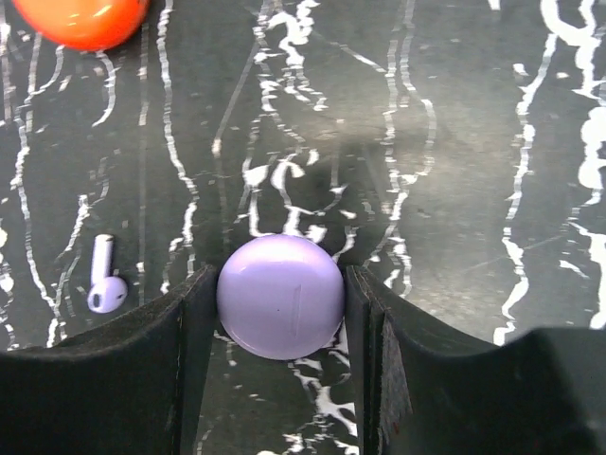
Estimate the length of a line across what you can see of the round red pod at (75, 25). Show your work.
Actual size ≈ 3.8 cm
Edge pixels: (30, 25), (139, 25)
Size in the image = 139 - 30 = 109 px
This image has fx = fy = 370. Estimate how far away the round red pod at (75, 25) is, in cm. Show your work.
Distance from the camera = focal length * actual size / size in the image = 370 * 3.8 / 109 = 12.9 cm
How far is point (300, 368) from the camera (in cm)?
16.2
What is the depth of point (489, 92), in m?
0.14
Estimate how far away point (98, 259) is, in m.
0.16
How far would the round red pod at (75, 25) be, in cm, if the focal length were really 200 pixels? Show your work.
Distance from the camera = focal length * actual size / size in the image = 200 * 3.8 / 109 = 7.0 cm
